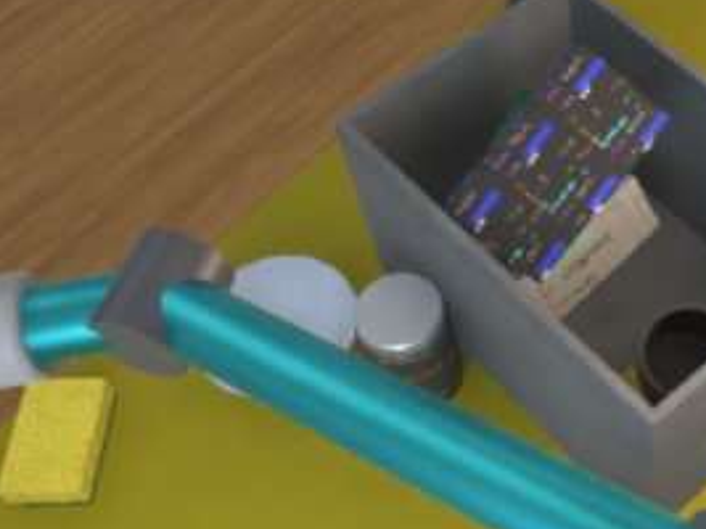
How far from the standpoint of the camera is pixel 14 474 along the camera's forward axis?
3.599 ft

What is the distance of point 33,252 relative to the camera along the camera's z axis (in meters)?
2.426

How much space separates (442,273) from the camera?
1005 millimetres

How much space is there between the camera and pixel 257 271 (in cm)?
115.4

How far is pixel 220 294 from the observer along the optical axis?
0.689 m

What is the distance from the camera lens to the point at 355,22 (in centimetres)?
262.1

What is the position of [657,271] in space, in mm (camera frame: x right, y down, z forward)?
(292, 6, 1109)

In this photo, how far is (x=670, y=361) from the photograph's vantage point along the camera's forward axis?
0.990m

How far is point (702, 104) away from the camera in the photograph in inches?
38.26

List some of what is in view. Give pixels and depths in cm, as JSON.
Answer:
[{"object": "jar", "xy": [411, 331], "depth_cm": 98.8}, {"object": "sponge", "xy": [59, 443], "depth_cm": 110.6}, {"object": "mug", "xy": [683, 345], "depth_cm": 99.1}, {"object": "box", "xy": [556, 162], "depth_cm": 92.8}]
